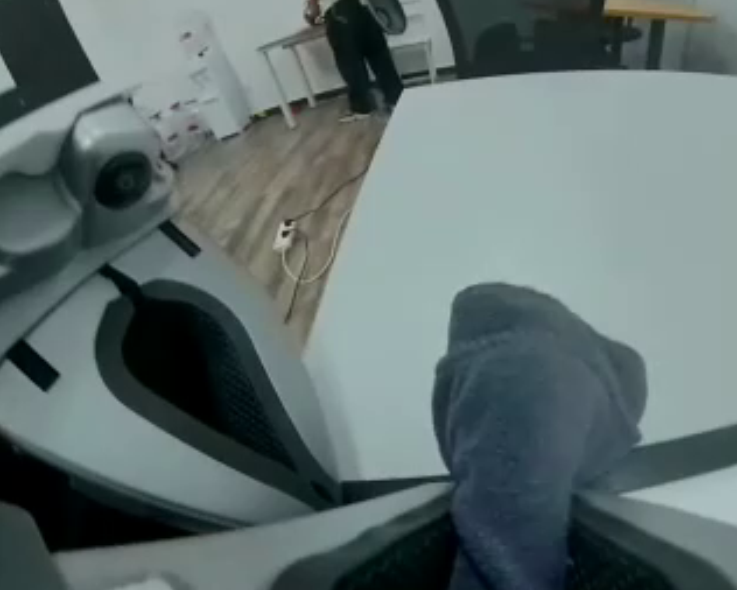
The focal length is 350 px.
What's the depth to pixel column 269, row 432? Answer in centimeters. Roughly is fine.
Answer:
11 cm
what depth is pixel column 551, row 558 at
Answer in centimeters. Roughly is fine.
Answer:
6 cm
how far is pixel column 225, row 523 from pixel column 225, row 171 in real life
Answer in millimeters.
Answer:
3418 mm
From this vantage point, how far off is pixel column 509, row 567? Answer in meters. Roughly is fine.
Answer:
0.07 m
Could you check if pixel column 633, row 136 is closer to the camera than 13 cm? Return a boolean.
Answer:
false
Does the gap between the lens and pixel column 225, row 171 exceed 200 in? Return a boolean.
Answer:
false
